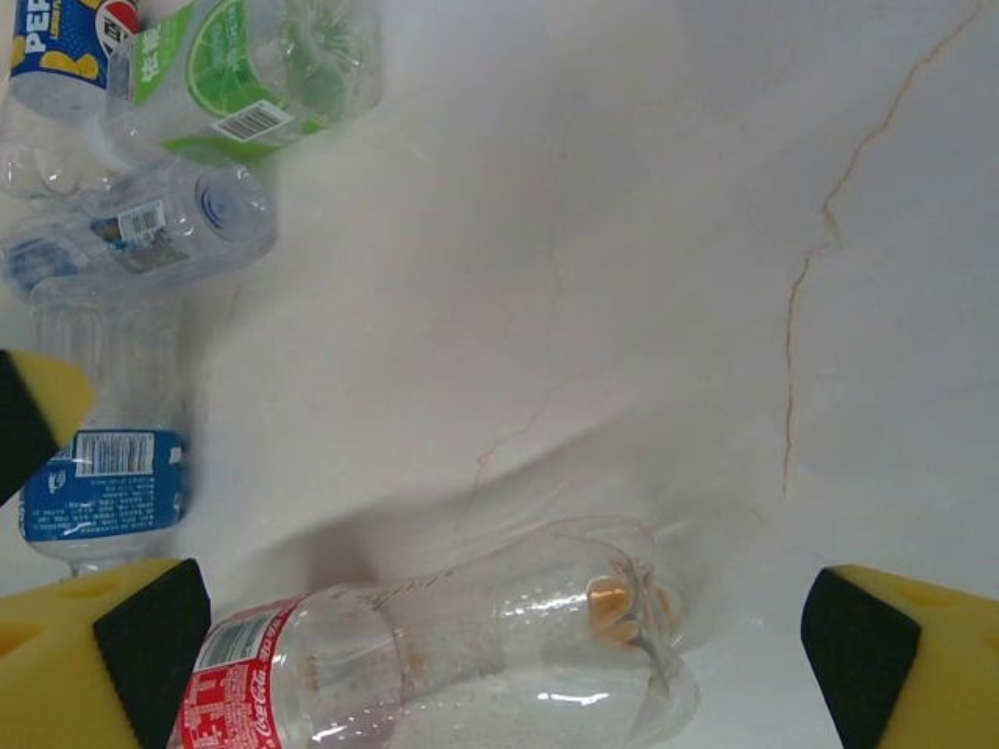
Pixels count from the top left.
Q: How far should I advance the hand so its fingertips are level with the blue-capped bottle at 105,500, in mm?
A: 141mm.
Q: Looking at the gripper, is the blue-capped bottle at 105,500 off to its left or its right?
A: Left.
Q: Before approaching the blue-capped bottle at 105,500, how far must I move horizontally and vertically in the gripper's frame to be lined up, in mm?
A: Left 173mm and down 95mm.
